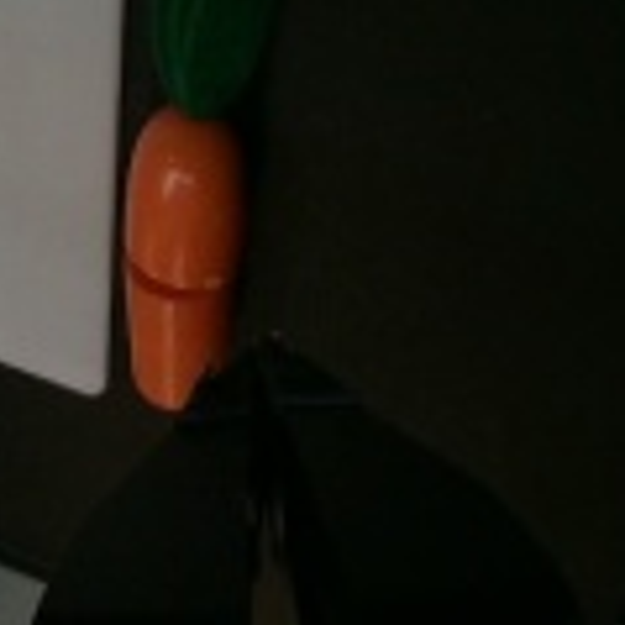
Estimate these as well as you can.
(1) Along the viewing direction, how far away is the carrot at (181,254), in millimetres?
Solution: 231 millimetres
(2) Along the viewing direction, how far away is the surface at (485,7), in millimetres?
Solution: 215 millimetres
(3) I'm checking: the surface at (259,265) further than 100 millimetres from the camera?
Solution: Yes
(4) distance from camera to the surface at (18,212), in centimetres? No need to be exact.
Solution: 27 centimetres
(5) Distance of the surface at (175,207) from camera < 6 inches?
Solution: No
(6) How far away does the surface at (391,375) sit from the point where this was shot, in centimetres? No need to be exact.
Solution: 27 centimetres
